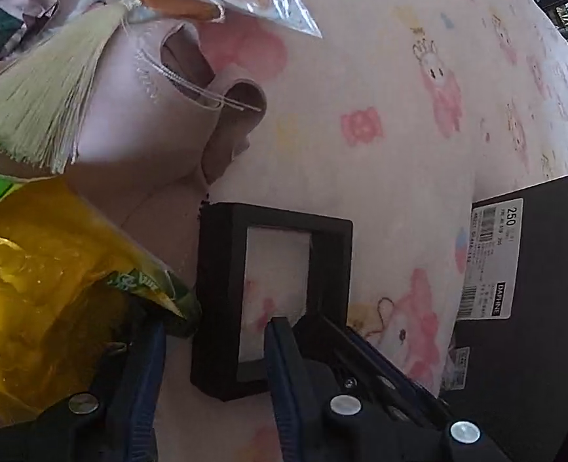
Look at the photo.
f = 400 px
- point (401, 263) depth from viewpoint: 0.22 metres
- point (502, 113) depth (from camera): 0.38 metres
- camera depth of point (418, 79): 0.25 metres
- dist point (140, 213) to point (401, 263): 0.15 metres
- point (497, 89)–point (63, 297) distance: 0.46 metres
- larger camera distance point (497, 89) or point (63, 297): Point (497, 89)
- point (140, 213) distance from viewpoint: 0.13 metres
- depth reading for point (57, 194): 0.09 metres
